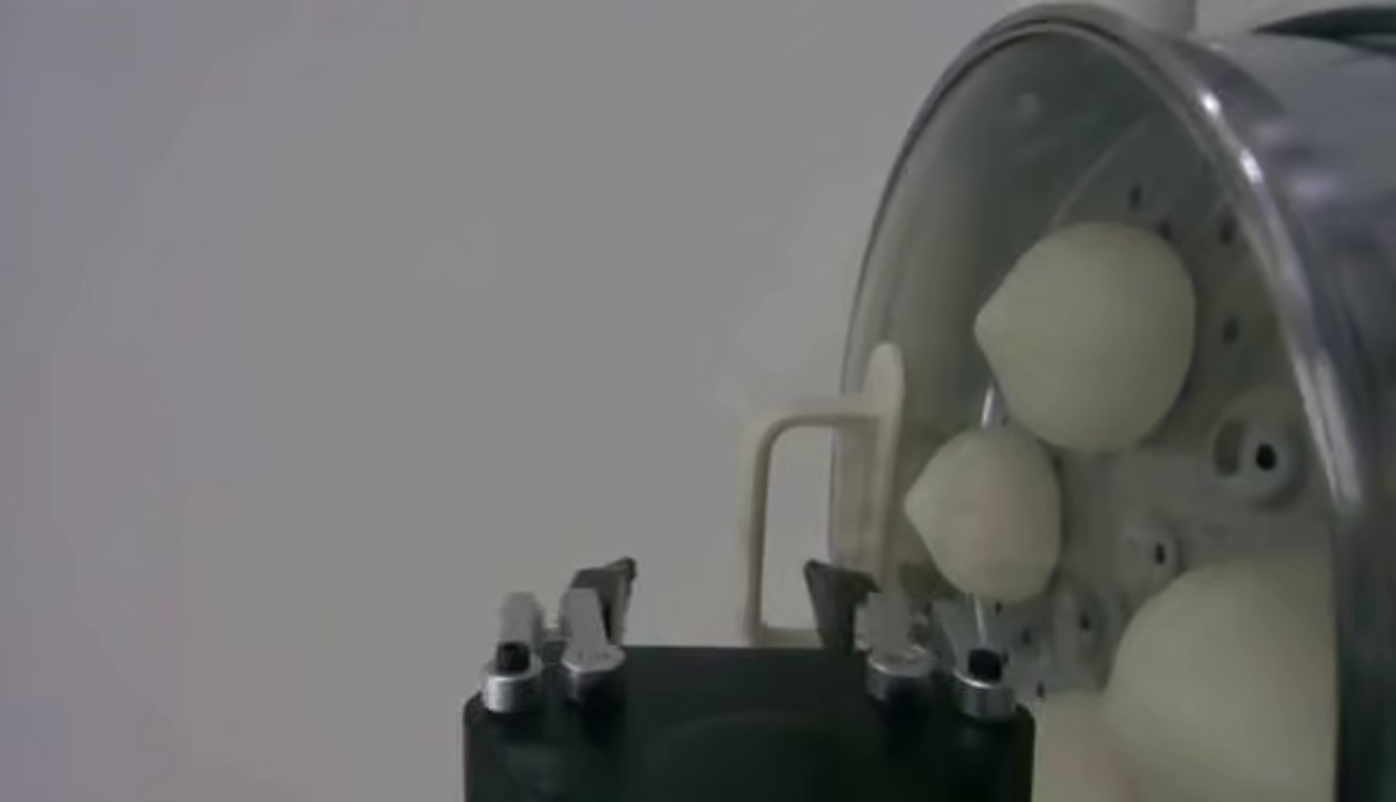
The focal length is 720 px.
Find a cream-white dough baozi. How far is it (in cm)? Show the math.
Location: (1082, 323)
Edges: (1024, 426), (1164, 240)
Span in the image = √((1164 − 1024)² + (426 − 240)²) = 233 px
Real span ≈ 7.1 cm
Depth = focal length × real span ÷ span in the image = 720 × 7.1 ÷ 233 = 21.9 cm
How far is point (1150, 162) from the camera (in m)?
0.227
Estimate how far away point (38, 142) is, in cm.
48.7
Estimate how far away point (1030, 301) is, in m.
0.225
